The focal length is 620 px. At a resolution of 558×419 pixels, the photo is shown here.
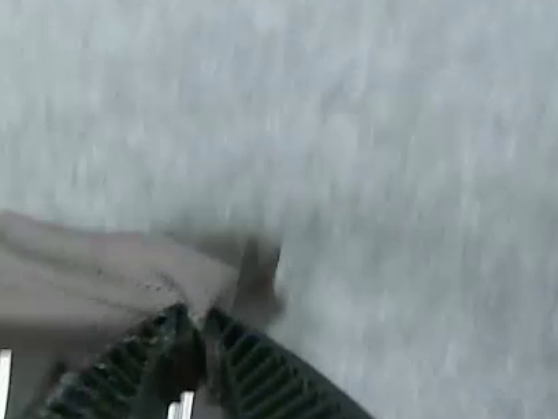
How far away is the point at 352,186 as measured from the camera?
0.290 m

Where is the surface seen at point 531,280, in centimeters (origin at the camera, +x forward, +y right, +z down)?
(29.1, 11.3, 3.2)

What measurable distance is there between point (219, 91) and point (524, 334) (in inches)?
6.97

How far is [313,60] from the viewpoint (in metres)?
0.298

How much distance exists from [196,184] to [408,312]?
0.368ft

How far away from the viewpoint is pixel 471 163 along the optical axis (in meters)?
0.296

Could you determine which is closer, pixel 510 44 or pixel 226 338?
pixel 226 338

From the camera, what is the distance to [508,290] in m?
0.290

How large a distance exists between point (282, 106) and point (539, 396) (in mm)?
173

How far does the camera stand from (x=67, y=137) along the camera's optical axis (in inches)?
11.10

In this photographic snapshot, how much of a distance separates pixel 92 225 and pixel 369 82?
0.478 feet

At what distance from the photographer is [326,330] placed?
11.01 inches

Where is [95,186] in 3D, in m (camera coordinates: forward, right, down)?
(0.280, -0.084, -0.010)

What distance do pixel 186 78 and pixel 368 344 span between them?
14.8 centimetres

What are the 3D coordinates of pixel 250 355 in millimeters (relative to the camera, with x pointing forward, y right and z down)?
(111, -5, 26)

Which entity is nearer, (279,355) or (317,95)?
(279,355)

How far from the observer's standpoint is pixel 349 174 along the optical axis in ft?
0.955

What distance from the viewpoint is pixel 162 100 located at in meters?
0.288

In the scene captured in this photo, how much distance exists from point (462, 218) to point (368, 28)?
0.100m

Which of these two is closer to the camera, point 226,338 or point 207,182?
point 226,338

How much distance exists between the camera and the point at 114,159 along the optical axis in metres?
0.282
